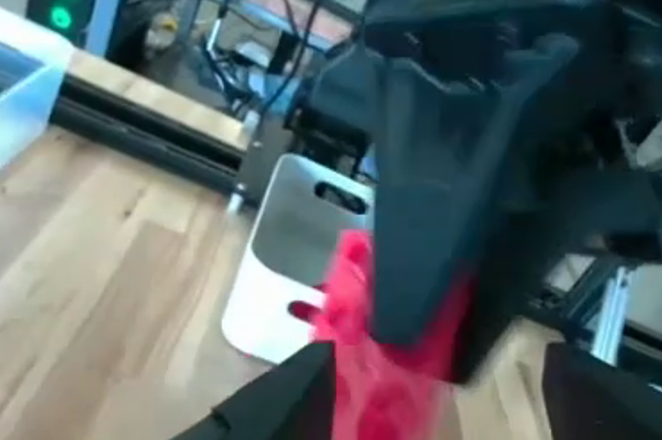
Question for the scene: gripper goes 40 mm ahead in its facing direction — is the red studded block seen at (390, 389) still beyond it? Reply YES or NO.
NO
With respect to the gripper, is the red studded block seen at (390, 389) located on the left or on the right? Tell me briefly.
The red studded block seen at (390, 389) lies to the gripper's left.
